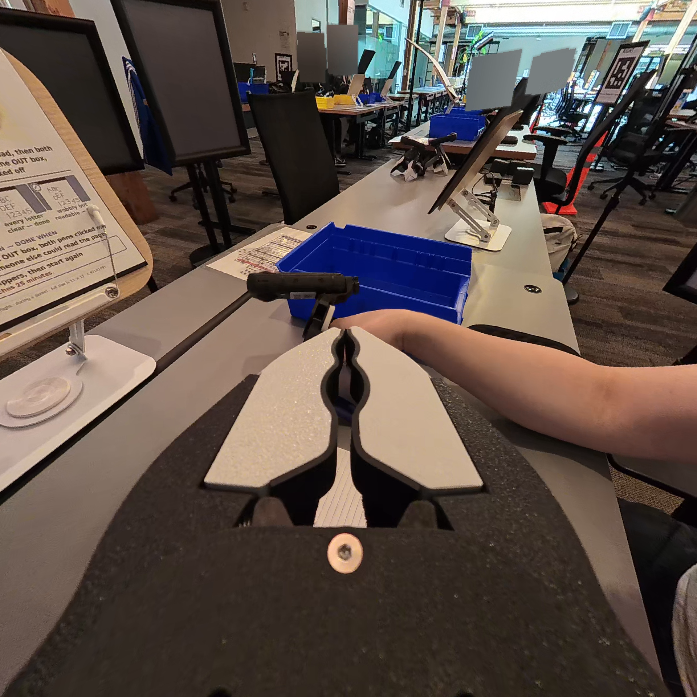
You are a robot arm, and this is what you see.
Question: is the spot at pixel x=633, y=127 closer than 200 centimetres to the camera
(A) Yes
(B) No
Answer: B

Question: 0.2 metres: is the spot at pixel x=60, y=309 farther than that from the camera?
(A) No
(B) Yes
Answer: B

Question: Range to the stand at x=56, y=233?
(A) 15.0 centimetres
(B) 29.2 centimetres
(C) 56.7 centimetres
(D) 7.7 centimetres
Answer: B

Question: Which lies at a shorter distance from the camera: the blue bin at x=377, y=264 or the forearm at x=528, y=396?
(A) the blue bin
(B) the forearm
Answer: B

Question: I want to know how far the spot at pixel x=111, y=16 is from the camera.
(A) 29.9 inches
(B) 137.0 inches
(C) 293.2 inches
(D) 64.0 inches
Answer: B

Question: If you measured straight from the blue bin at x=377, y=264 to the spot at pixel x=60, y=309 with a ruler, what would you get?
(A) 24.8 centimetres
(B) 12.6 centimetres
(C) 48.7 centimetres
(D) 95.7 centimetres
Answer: C

